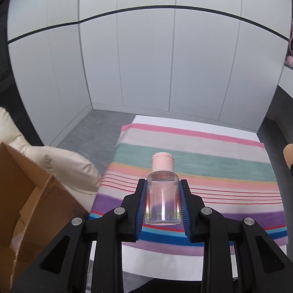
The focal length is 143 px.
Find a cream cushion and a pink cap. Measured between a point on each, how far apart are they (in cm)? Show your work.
Cream cushion: pixel (64, 162), depth ≈ 32.9 cm
Pink cap: pixel (162, 163), depth ≈ 11.8 cm
Offset in the image plane ≈ 27.0 cm
Depth offset = 32.9 − 11.8 = 21.1 cm
Distance = √(offset in the image plane² + depth offset²) = √(27.0² + 21.1²) = 34.3 cm
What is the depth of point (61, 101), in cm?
99.7
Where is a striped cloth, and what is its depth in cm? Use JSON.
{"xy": [208, 162], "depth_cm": 42.3}
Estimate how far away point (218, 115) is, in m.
1.20
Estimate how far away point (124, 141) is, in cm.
47.5
